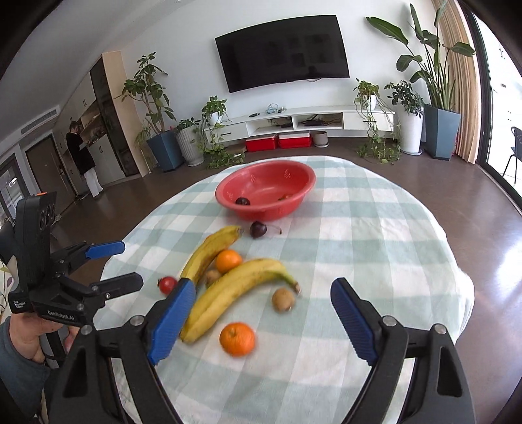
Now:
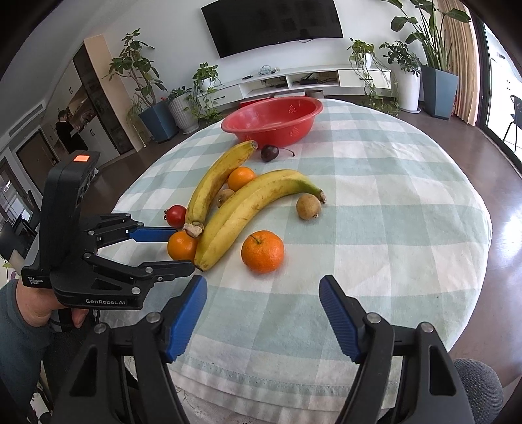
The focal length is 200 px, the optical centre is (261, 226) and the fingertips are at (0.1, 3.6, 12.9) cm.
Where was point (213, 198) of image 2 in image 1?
[202, 276]
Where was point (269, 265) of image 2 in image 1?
[241, 352]
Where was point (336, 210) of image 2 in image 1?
[309, 302]
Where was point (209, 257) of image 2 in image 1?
[192, 335]
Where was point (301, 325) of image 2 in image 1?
[261, 400]
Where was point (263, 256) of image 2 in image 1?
[236, 345]
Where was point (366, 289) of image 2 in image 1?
[319, 379]
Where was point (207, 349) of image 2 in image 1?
[188, 406]
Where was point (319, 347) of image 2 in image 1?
[274, 417]
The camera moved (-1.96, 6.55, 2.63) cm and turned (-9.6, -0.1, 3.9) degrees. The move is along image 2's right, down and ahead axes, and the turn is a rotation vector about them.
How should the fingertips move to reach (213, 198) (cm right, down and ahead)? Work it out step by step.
Same point in image 1: (202, 276)
Lens distortion: too large to triangulate
Depth by eye ≈ 25.0 cm
Right of the camera = (x - centre x) * depth / focal length = (213 - 261) * 25.0 / 200 = -6.0 cm
Down from the camera = (y - centre y) * depth / focal length = (198 - 226) * 25.0 / 200 = -3.5 cm
Offset = (right, down, depth) - fingertips = (-6.0, -3.5, 25.0) - (0.1, 3.6, 12.9) = (-6.1, -7.1, 12.1) cm
Between the fingers? no
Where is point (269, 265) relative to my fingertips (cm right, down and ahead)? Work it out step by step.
Same point in image 1: (241, 352)
Lens distortion: too large to triangulate
Depth by eye ≈ 16.4 cm
Right of the camera = (x - centre x) * depth / focal length = (269 - 261) * 16.4 / 200 = 0.7 cm
Down from the camera = (y - centre y) * depth / focal length = (265 - 226) * 16.4 / 200 = 3.2 cm
Offset = (right, down, depth) - fingertips = (0.7, 3.2, 16.4) - (0.1, 3.6, 12.9) = (0.6, -0.4, 3.5) cm
Between the fingers? no
